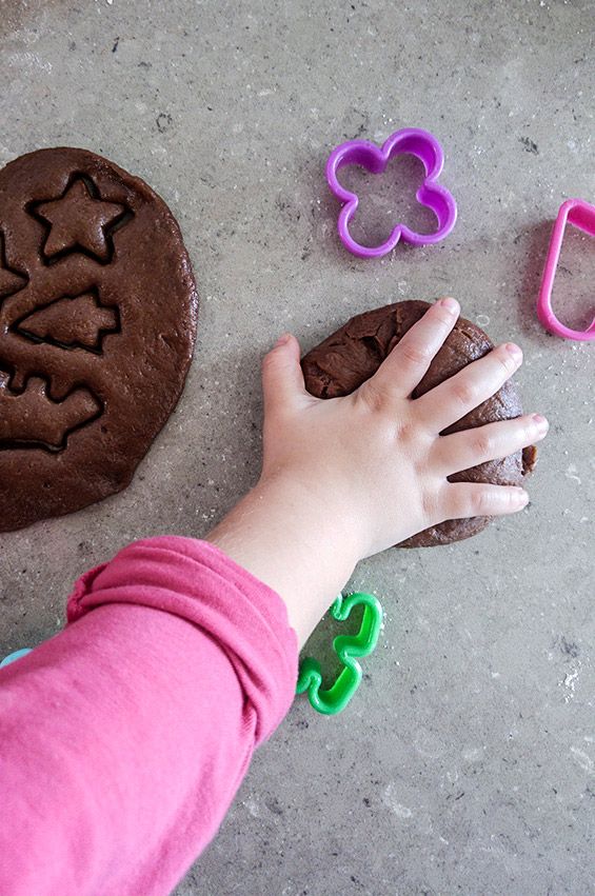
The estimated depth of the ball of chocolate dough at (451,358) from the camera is 45.7 cm.
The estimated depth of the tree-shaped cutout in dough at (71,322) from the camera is 46.7 cm.
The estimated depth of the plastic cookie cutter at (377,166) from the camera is 48.9 cm.
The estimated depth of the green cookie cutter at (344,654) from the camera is 47.7 cm.
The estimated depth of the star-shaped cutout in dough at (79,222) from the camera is 47.0 cm.
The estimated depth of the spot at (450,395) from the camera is 44.8 cm.
